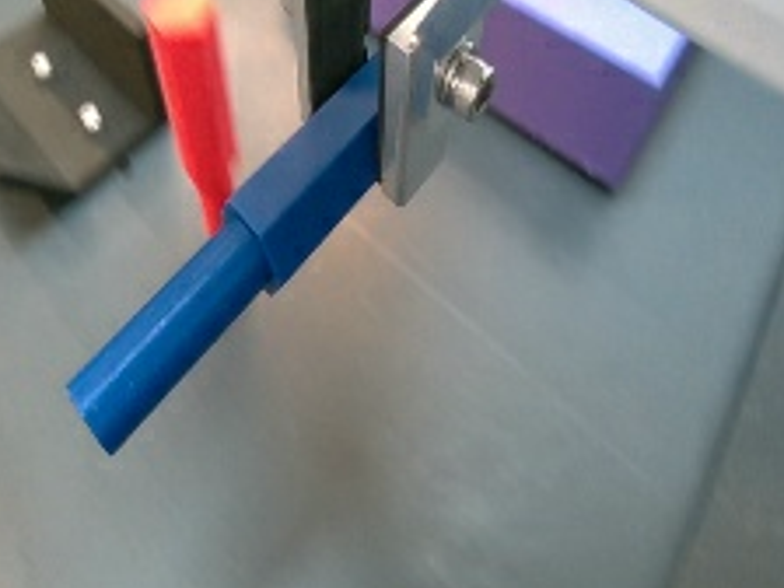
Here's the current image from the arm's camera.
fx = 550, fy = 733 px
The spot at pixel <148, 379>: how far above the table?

9.2 centimeters

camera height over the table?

20.2 centimeters

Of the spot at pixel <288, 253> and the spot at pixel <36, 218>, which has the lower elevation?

the spot at pixel <36, 218>

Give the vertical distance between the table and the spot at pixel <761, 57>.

16.7 centimeters

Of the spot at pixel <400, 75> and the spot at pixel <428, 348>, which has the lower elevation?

the spot at pixel <428, 348>

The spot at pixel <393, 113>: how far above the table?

11.4 centimeters

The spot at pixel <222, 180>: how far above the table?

4.6 centimeters

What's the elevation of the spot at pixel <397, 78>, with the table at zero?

12.3 centimeters

